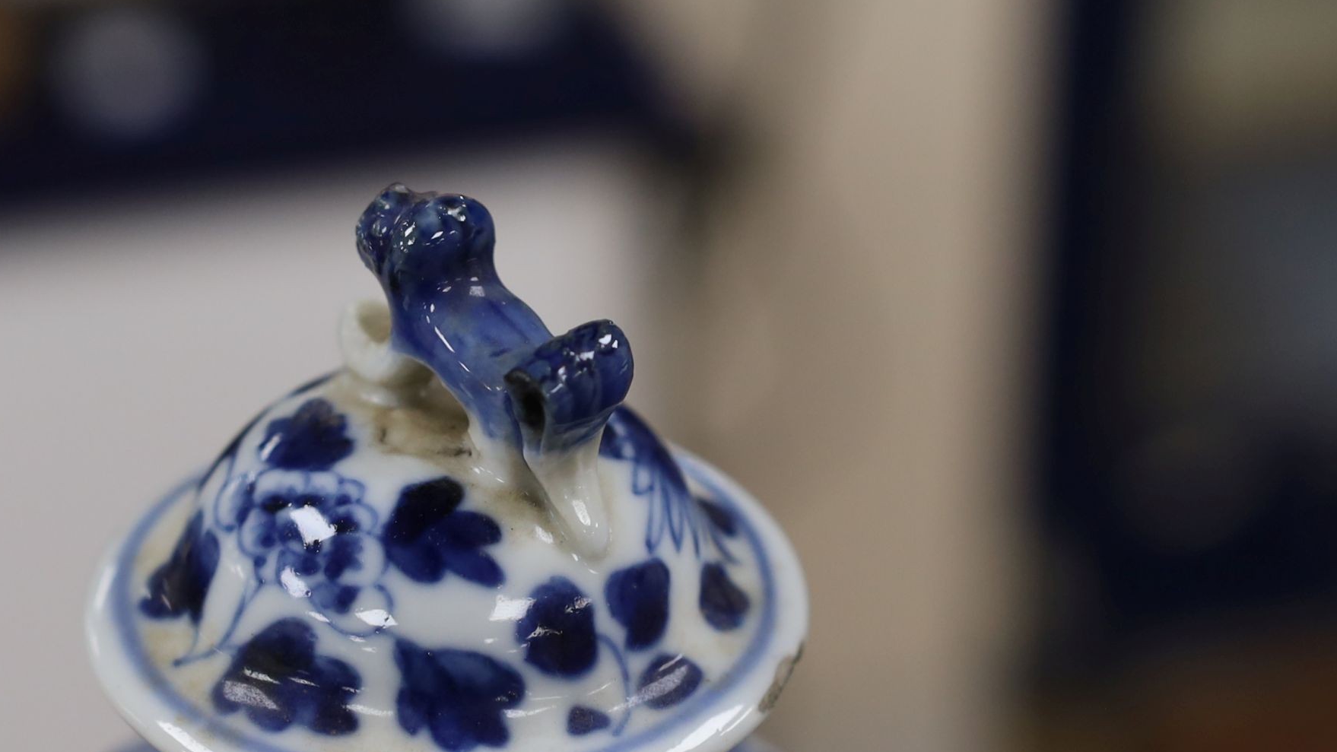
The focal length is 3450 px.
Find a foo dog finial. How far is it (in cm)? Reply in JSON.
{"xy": [493, 347], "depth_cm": 45.0}
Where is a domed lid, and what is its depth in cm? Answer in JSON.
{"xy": [452, 568], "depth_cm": 45.7}
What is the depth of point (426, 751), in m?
0.45
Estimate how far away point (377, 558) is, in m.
0.46
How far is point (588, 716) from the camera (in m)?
0.45
